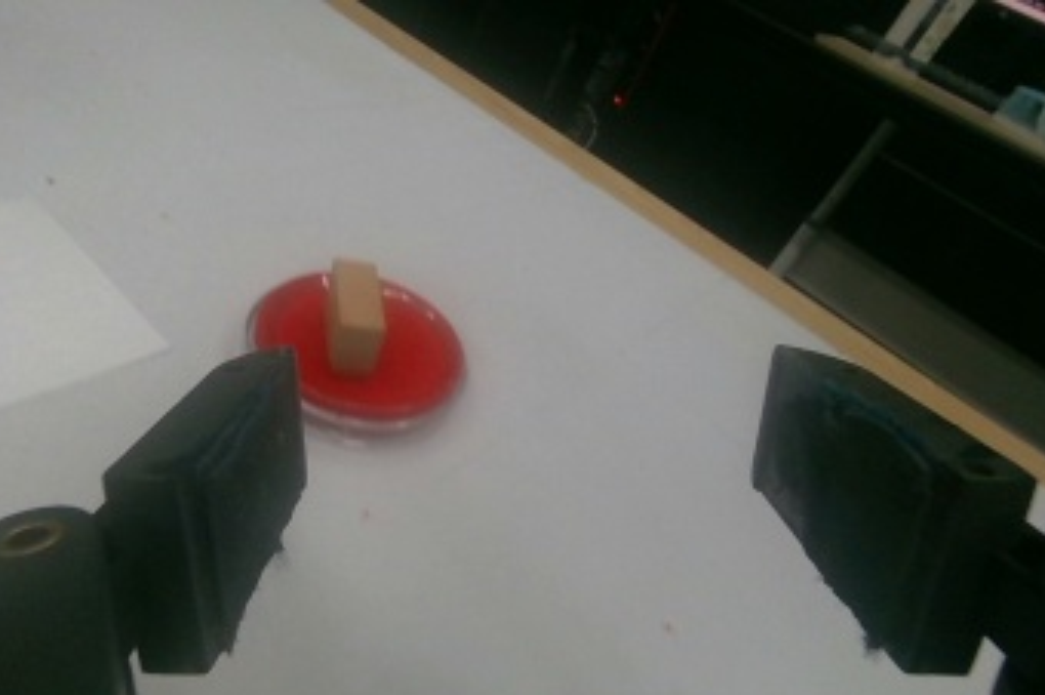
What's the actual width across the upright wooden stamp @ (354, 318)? about 0.6 in
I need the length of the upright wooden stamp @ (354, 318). about 1.6 in
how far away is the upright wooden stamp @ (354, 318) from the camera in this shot about 8.3 in
